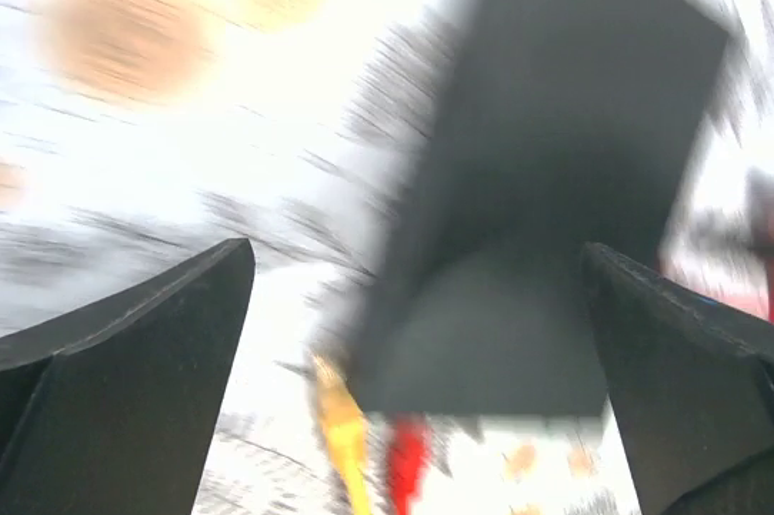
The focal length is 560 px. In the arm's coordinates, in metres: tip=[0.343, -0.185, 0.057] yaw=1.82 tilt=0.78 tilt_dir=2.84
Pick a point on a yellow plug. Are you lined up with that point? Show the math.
Yellow plug: at (340, 414)
Spot straight below the gripper: (363, 218)
Offset right in the image: about -0.010 m
Offset up in the image: about -0.070 m
Image right, in the arm's axes = (cos(yaw), sin(yaw)) = (cos(1.82), sin(1.82)) = (-0.247, 0.969)
Image up, in the arm's axes = (-sin(yaw), cos(yaw)) = (-0.969, -0.247)
Move = offset right * image right + offset up * image up = -0.010 * (-0.247, 0.969) + (-0.070) * (-0.969, -0.247) = (0.070, 0.008) m
Target = tip + move = (0.343, -0.185) + (0.070, 0.008) = (0.413, -0.177) m
Distance to move = sqrt(0.070^2 + 0.008^2) = 0.070 m
Lined up (within 0.02 m)? 0.070 >= 0.02, so no
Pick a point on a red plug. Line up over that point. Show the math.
Red plug: at (407, 457)
Spot straight below the gripper: (363, 218)
Offset right in the image: about 0.016 m
Offset up in the image: about -0.098 m
Image right, in the arm's axes = (cos(yaw), sin(yaw)) = (cos(1.82), sin(1.82)) = (-0.247, 0.969)
Image up, in the arm's axes = (-sin(yaw), cos(yaw)) = (-0.969, -0.247)
Move = offset right * image right + offset up * image up = 0.016 * (-0.247, 0.969) + (-0.098) * (-0.969, -0.247) = (0.091, 0.040) m
Target = tip + move = (0.343, -0.185) + (0.091, 0.040) = (0.434, -0.145) m
Distance to move = sqrt(0.091^2 + 0.040^2) = 0.099 m
Lined up before the move (within 0.02 m)? 0.099 >= 0.02, so no
